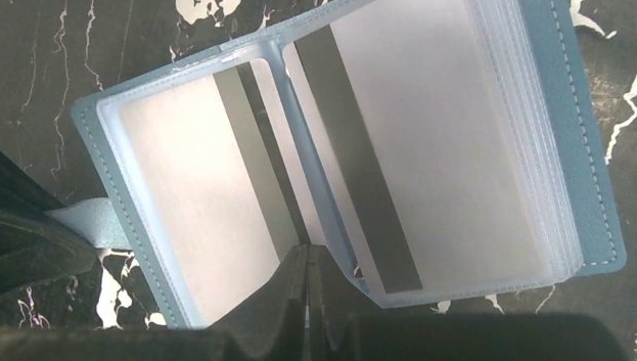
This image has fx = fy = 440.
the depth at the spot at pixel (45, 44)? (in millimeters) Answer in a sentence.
The depth is 177 millimetres.
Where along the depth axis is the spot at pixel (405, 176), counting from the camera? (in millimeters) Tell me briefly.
Around 126 millimetres.
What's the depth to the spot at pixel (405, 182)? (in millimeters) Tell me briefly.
127 millimetres from the camera.
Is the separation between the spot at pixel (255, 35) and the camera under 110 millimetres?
no
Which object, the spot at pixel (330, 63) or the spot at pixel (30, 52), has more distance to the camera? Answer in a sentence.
The spot at pixel (30, 52) is more distant.
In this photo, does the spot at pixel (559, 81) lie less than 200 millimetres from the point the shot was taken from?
yes
